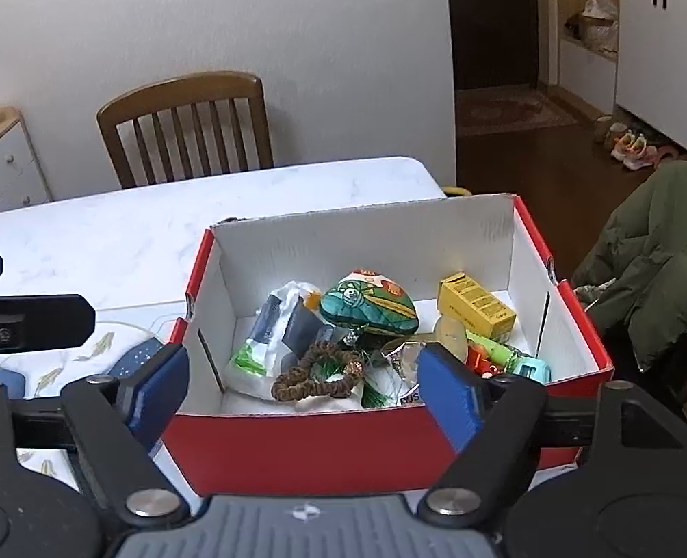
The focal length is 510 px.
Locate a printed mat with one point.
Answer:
(70, 369)

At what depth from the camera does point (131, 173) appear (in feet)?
4.28

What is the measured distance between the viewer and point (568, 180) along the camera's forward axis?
2.12m

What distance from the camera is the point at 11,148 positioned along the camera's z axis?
1.20 meters

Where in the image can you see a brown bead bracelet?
(317, 379)

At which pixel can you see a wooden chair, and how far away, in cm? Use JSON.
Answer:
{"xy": [187, 130], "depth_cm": 131.8}

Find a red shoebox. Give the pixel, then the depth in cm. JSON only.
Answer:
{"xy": [344, 451], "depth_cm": 30.2}

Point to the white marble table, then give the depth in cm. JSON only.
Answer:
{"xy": [105, 219], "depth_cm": 70.9}

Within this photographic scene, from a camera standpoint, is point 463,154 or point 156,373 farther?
point 463,154

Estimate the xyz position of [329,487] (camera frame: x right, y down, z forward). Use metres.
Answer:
(-0.008, 0.145, 0.335)

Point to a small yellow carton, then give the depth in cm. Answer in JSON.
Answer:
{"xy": [474, 304], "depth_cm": 43.4}

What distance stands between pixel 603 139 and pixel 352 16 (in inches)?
65.65

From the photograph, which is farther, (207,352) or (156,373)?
(207,352)

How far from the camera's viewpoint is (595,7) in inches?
90.17

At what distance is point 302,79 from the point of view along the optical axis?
1.35 meters

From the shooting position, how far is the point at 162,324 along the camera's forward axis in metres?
0.51

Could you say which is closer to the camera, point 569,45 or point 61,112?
point 61,112

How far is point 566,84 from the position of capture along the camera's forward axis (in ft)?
9.12

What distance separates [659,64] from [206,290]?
2.34 m

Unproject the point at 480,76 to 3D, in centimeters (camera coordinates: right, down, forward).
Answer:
(87.0, -124.2, 294.1)

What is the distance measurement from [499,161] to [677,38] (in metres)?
1.05

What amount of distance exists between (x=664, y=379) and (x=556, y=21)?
105.18 inches

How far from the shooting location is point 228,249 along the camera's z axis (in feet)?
1.51
